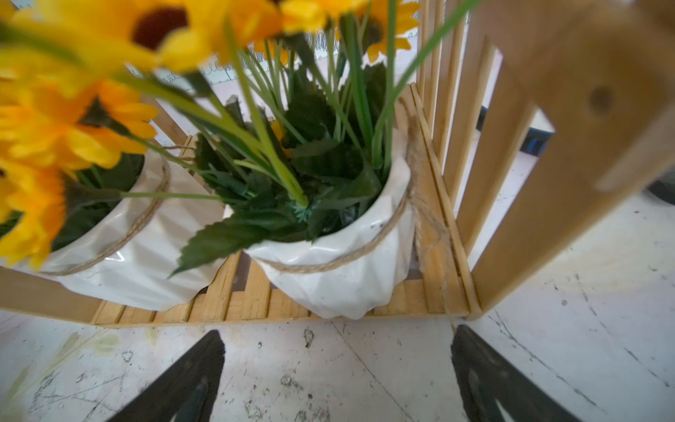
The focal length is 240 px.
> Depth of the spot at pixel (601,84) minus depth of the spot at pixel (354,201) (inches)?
-1.4 inches
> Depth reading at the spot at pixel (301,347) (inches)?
6.3 inches
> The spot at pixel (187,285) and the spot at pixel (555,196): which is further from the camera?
the spot at pixel (187,285)
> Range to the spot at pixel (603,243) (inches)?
5.9 inches
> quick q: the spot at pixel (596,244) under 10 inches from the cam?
yes
